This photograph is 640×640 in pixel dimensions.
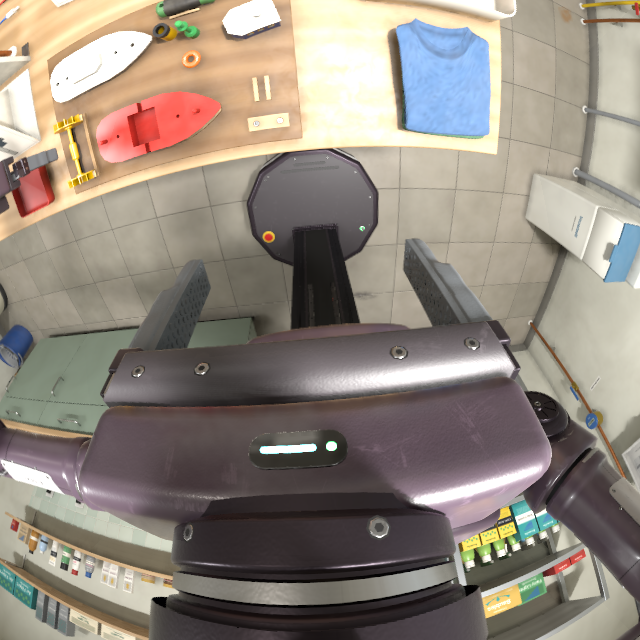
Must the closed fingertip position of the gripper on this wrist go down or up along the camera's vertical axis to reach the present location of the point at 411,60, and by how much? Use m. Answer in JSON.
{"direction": "up", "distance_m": 0.394}

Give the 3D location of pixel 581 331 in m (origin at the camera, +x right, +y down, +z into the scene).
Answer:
(1.644, 0.072, 1.383)

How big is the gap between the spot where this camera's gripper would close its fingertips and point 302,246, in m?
0.880

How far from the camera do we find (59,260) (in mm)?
1352

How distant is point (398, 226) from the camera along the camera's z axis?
55.85 inches

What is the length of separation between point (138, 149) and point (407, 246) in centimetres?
50.3

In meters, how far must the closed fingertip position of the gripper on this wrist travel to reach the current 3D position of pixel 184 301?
0.067

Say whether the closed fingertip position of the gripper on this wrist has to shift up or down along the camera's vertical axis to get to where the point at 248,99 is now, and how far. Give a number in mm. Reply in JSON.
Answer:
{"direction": "up", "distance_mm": 342}

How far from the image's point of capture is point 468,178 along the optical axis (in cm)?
125.0

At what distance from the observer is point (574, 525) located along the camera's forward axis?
16.0cm

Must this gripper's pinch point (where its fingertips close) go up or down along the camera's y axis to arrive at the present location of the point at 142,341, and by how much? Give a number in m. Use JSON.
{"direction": "down", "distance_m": 0.040}

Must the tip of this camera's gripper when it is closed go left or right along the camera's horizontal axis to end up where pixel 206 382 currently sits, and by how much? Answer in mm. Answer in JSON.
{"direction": "left", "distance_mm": 19}

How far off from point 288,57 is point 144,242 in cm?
134.0

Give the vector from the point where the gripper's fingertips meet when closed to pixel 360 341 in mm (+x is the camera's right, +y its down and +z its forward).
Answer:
(19, 37, -84)

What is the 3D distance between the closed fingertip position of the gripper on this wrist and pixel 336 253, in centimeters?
82.5

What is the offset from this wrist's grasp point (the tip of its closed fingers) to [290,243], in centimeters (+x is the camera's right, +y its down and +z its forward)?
(-11.0, -27.6, 101.5)

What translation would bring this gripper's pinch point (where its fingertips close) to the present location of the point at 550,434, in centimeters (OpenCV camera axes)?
(24.7, 15.0, 6.9)

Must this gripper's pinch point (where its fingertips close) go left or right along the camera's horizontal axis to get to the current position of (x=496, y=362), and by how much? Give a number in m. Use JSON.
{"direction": "right", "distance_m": 0.053}

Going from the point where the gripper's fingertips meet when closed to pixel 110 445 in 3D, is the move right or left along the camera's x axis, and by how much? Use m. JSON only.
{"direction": "left", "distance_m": 0.040}

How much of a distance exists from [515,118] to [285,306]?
5.343 feet
